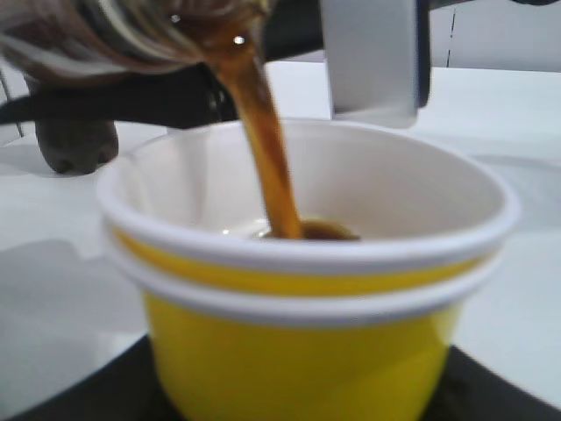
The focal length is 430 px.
**Question:** So how far away from us is the point at (x=524, y=203) in this picture? A rough figure will do.
**Answer:** around 11 inches

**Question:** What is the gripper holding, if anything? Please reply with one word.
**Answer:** Cup

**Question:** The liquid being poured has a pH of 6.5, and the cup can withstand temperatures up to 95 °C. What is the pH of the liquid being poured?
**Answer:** pH 6.5

**Question:** Tell me the distance from the viewpoint to the point at (x=60, y=241). A rough figure will do.
**Answer:** around 11 inches

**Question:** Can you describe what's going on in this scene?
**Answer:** A brown liquid is being poured from a container at the top left into a yellow cup with a white rim and white inside. The cup is close to the camera, with dark gripper parts visible around its lower sides. The surroundings are mostly pale, and a dark object sits in the background on the left.

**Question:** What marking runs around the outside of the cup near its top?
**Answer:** A white band

**Question:** Does the camera see the point at (x=507, y=37) at a greater distance than the point at (x=529, y=397)? Reply YES or NO.
**Answer:** YES

